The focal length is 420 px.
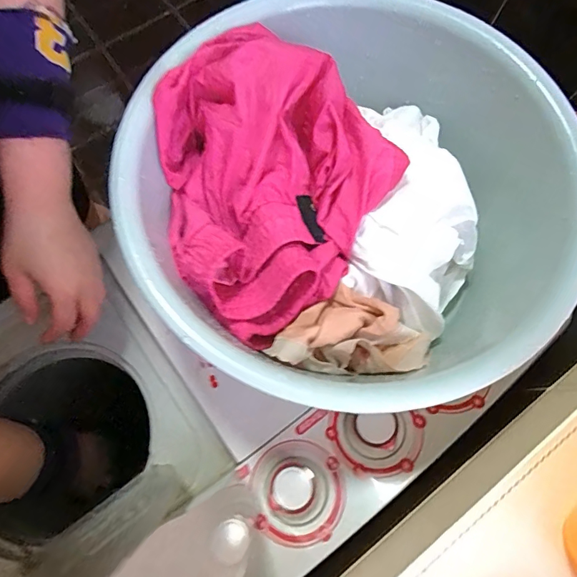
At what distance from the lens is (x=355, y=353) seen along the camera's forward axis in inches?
14.20

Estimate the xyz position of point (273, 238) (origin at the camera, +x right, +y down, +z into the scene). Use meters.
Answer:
(-0.013, -0.043, 0.364)

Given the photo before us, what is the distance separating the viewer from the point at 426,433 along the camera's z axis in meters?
0.41

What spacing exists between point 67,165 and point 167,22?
1.65 m

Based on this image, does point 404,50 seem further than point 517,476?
Yes

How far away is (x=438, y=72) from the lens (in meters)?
0.45

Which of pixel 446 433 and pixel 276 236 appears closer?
pixel 276 236

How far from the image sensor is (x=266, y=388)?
291mm

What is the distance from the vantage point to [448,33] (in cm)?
41.1

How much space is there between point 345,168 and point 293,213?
2.41 inches

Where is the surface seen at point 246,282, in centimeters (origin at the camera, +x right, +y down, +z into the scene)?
(-3.8, -0.5, 38.6)

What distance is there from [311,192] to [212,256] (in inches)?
4.80

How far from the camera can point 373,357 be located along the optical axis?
0.35 metres

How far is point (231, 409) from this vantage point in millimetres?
427

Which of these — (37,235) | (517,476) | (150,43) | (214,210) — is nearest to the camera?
(517,476)

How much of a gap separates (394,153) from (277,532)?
0.35m

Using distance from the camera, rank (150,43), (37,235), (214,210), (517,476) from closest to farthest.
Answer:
(517,476) < (37,235) < (214,210) < (150,43)

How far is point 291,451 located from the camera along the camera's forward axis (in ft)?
1.35

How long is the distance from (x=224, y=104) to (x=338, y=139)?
0.11 meters

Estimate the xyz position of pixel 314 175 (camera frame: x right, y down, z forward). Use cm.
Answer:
(2.4, -10.4, 39.1)

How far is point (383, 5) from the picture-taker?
0.42 m

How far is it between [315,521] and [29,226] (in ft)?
1.17

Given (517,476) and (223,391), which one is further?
(223,391)
